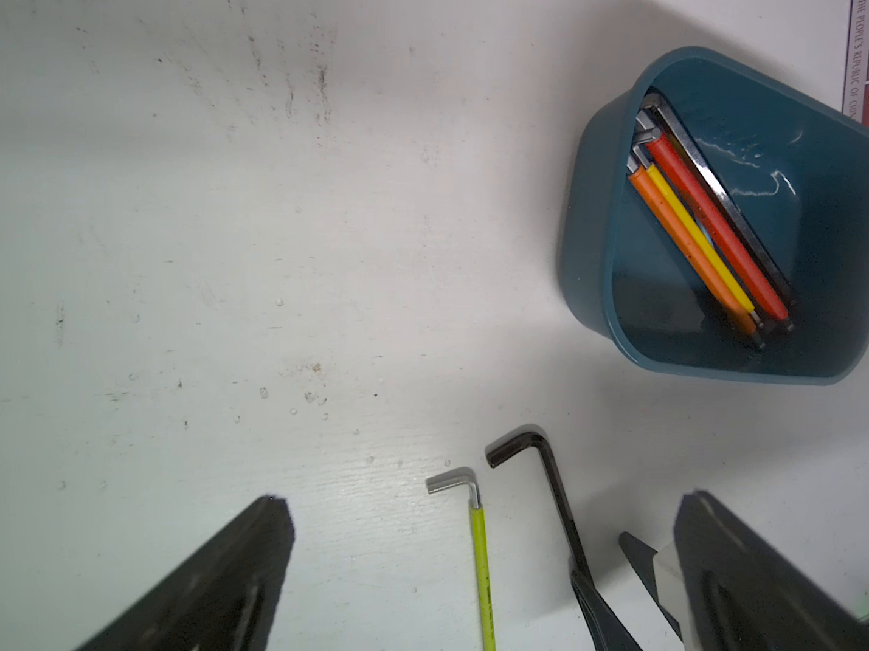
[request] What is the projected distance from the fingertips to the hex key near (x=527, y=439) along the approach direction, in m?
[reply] 0.135
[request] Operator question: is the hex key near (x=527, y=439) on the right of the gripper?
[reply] Yes
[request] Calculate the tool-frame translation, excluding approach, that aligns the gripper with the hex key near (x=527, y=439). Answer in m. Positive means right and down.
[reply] (0.027, 0.122)
